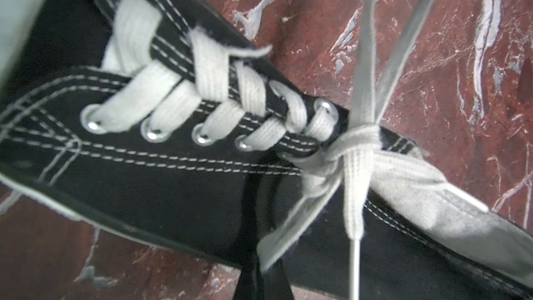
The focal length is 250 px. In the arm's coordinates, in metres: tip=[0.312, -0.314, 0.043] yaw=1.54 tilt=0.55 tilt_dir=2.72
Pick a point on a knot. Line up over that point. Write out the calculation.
Knot: at (356, 143)
Spot straight below the gripper: (247, 231)
Offset right in the picture ≈ 0.026 m
Offset up in the picture ≈ 0.042 m
Picture right, in the arm's axes = (cos(yaw), sin(yaw)) = (cos(1.54), sin(1.54)) = (0.031, 1.000)
Picture up, in the arm's axes = (-sin(yaw), cos(yaw)) = (-1.000, 0.031)
Move = offset right * picture right + offset up * picture up = 0.026 * (0.031, 1.000) + 0.042 * (-1.000, 0.031) = (-0.041, 0.027) m
Target = tip + move = (0.312, -0.314) + (-0.041, 0.027) = (0.271, -0.287) m
Distance to move = sqrt((-0.041)^2 + 0.027^2) = 0.049 m
Lined up already (within 0.02 m)? 0.049 >= 0.02, so no
